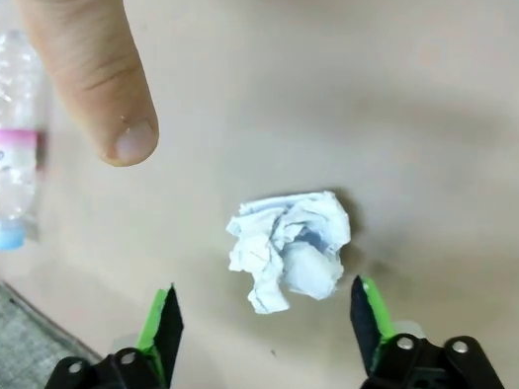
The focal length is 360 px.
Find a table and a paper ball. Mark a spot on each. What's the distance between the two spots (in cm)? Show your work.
Table: pixel (455, 106), depth ≈ 13.7 cm
Paper ball: pixel (288, 249), depth ≈ 14.9 cm
Gap in the image plane ≈ 9.5 cm
Depth gap = 14.9 - 13.7 = 1.2 cm
Distance = sqrt(gap in the image plane^2 + depth gap^2) = sqrt(9.5^2 + 1.2^2) = 9.6 cm
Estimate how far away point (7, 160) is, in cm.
21.8
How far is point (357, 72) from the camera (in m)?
0.15
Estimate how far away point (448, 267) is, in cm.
14.3
